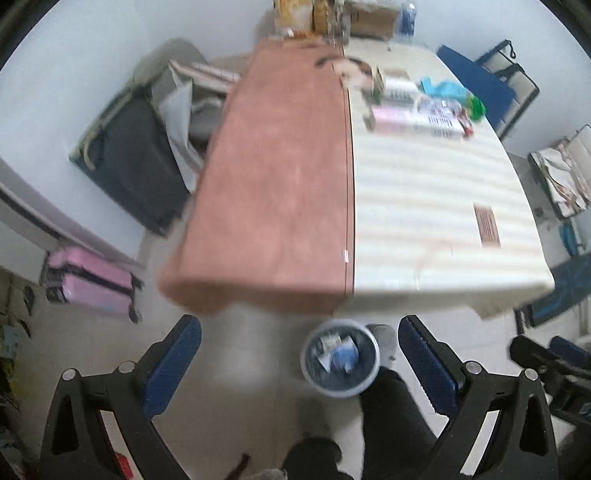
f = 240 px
Depth estimate for the desk at 433,200, please.
0.338 m.
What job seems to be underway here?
The gripper is held near the table, but no specific task is clearly underway.
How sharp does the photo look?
Somewhat blurry, especially on the table.
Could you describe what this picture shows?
A wide-angle view looks down on a pale table partly covered by a pinkish-brown mat, with boxes and bottles on top, a small bin and someone's legs below, a pink suitcase to the left, and dark gripper jaws at the bottom.
Is the gap between the camera and pixel 333,118 smaller than 0.2 m? Reply YES or NO.
NO.
Which is closer: pixel 265,268, pixel 91,237?
Pixel 265,268.
Distance, the desk at 433,200 to pixel 265,268?
0.283 m.
